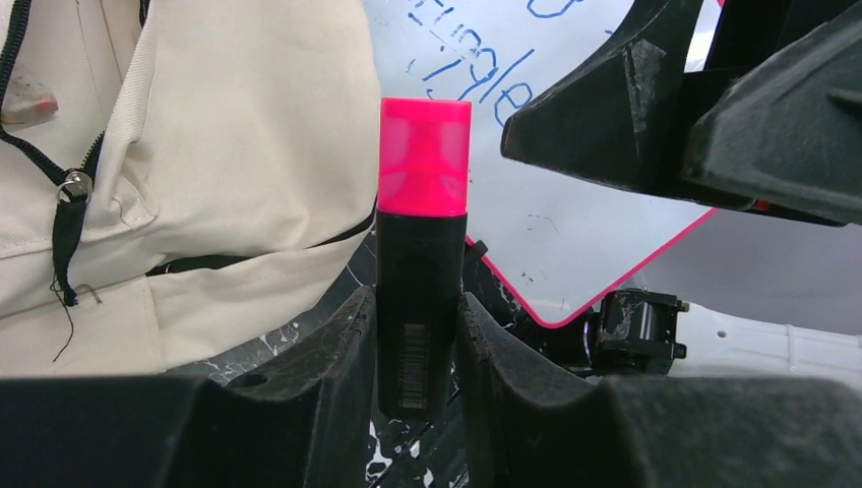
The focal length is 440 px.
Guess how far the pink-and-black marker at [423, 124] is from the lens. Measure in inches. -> 4.7in.
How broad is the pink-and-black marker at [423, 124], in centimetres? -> 2.6cm.
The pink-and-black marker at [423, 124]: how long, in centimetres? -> 9.7cm.
